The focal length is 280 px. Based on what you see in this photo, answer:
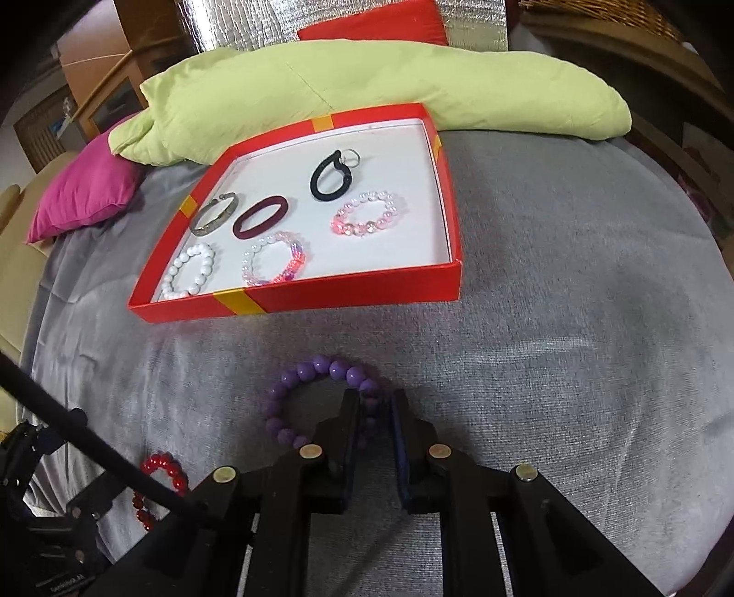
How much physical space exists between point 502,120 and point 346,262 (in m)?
0.273

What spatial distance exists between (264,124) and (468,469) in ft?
1.371

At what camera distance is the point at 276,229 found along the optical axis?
207 millimetres

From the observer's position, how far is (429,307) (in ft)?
0.495

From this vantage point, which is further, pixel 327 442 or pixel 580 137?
pixel 580 137

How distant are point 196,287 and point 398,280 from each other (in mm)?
166

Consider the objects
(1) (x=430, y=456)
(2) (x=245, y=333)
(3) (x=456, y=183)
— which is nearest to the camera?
(1) (x=430, y=456)

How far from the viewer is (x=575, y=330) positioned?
12.7 cm

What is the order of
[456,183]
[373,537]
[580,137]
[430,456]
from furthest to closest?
1. [580,137]
2. [456,183]
3. [373,537]
4. [430,456]

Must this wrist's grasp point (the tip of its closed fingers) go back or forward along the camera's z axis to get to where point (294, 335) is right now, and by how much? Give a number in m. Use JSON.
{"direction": "forward", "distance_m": 0.029}

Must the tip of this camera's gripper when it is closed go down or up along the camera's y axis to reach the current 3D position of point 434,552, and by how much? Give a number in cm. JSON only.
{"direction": "down", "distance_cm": 6.4}

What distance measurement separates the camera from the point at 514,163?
8.59 inches

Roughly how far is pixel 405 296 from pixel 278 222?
0.133 metres

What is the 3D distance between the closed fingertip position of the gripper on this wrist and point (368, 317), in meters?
0.048

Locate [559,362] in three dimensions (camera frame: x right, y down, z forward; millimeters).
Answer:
(96, 20, 121)

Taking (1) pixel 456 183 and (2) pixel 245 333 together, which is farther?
(1) pixel 456 183

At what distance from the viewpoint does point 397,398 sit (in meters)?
0.109

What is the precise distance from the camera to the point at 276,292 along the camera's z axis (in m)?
0.147

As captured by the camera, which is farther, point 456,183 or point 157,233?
point 157,233

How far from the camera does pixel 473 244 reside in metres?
0.170

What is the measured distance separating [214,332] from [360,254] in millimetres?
113

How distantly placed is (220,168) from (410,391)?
359 millimetres

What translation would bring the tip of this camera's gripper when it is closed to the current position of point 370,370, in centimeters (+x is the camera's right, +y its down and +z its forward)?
(-0.2, -1.3, 1.0)

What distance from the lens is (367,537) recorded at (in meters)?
0.100

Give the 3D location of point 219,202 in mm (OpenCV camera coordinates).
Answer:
(-175, -138, 268)

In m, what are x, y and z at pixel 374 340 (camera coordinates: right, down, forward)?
(0.001, 0.009, 0.147)

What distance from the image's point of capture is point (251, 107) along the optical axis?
0.266m
